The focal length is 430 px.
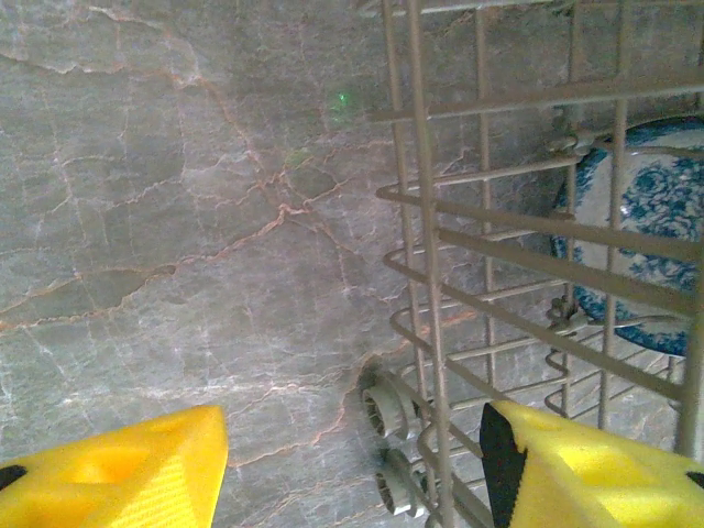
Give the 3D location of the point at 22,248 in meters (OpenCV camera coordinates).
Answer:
(-0.124, -0.007, 0.164)

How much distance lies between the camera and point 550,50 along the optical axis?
246 mm

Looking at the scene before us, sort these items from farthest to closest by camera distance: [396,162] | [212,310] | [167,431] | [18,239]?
[396,162] → [212,310] → [18,239] → [167,431]

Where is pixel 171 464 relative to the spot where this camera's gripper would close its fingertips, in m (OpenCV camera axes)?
(-0.029, -0.003, -0.025)

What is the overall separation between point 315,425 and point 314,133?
0.152m

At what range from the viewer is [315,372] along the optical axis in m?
0.228

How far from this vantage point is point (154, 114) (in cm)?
17.2

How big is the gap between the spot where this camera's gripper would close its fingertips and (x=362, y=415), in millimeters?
162

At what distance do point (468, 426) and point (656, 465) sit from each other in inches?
9.27

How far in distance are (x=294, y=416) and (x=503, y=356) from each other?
14.3 cm

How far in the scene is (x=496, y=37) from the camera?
229mm

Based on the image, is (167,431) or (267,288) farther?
(267,288)

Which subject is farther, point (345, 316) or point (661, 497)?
point (345, 316)

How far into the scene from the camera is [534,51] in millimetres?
241

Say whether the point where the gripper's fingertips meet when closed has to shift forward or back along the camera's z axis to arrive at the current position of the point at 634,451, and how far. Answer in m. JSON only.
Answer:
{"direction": "back", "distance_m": 0.026}

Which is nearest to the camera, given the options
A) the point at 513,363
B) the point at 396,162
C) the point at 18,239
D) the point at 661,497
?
the point at 661,497

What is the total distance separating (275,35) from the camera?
0.604 ft

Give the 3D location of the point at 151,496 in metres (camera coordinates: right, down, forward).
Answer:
(-0.029, 0.034, 0.063)

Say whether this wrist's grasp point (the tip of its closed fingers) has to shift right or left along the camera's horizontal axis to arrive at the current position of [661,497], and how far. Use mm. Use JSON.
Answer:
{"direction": "right", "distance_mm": 41}

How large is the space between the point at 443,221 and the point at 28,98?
0.193 m

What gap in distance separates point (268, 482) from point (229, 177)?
0.528 feet

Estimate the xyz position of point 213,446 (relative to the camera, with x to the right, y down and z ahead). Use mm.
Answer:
(-27, 37, 88)

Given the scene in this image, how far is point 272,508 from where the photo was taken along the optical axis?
23.5cm

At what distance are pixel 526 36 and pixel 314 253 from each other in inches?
6.63

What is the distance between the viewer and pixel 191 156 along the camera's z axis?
0.595ft

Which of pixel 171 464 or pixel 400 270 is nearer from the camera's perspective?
pixel 171 464

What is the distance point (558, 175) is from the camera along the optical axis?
26.6 centimetres
